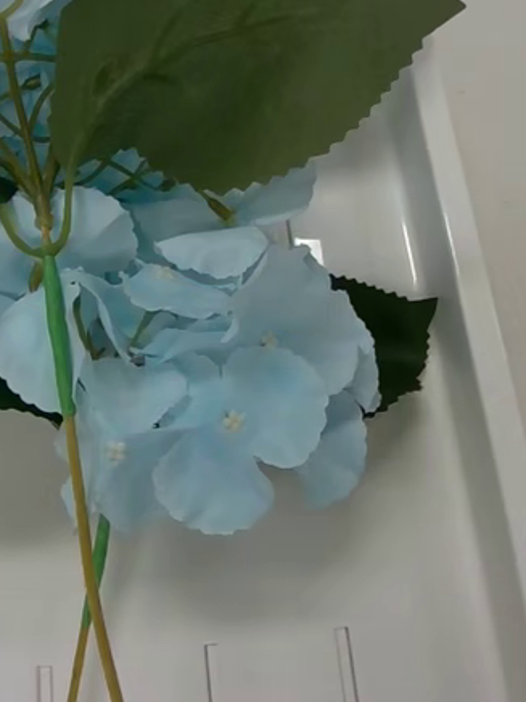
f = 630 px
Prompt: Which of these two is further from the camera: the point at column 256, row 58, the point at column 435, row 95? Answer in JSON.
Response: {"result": "point at column 435, row 95"}

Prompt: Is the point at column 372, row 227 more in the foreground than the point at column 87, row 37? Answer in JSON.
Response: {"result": false}

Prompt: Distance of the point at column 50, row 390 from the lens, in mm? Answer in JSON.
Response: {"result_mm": 172}

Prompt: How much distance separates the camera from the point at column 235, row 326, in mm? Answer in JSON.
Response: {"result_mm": 173}

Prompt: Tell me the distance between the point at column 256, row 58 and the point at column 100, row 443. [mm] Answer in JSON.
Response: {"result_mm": 107}

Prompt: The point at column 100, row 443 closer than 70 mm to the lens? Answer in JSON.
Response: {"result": false}

